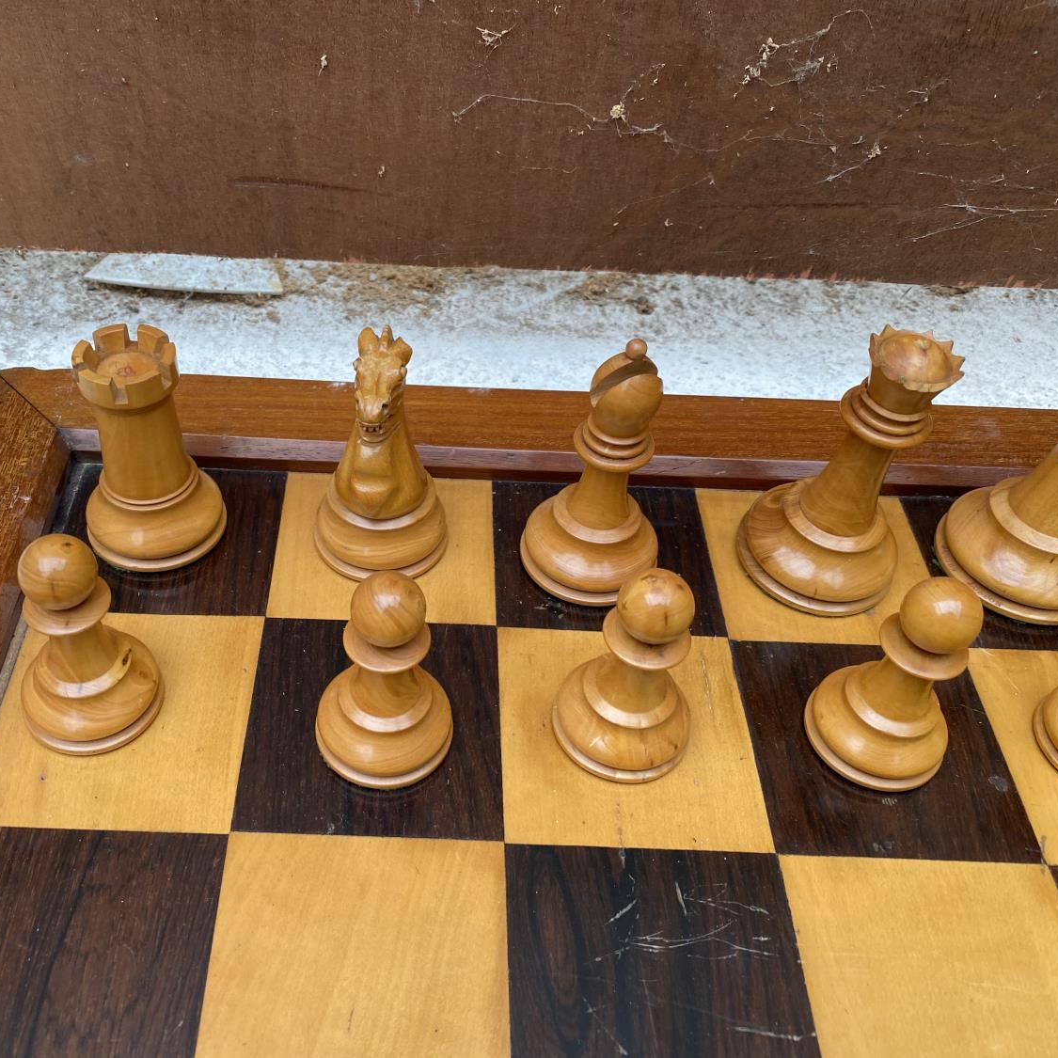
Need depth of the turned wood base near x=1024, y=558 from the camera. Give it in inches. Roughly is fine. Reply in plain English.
The depth is 14 inches.
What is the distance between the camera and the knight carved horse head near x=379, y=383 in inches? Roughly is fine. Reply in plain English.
Close to 13 inches.
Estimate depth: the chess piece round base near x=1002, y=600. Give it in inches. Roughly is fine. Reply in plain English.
Roughly 14 inches from the viewpoint.
